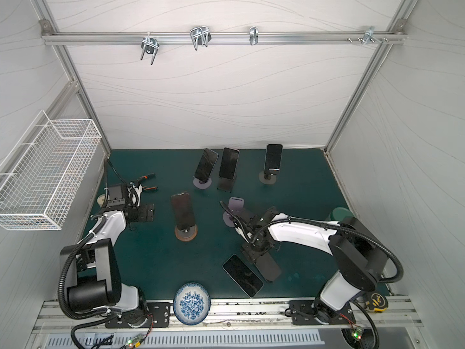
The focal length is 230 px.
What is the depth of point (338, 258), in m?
0.473
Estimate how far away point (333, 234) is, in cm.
49.3
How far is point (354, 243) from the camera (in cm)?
52.8
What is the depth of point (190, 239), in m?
0.920
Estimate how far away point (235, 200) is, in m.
0.915
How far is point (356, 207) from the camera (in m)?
1.074
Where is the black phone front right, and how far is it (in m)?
(233, 265), 0.849 m
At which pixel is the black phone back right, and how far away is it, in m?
(273, 159), 1.020 m
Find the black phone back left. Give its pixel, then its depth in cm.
(209, 160), 101.3 cm
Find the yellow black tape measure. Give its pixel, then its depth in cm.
(377, 302), 75.1 cm
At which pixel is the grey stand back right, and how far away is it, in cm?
(266, 179), 112.9 cm
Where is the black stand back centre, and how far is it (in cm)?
(225, 184), 111.1 cm
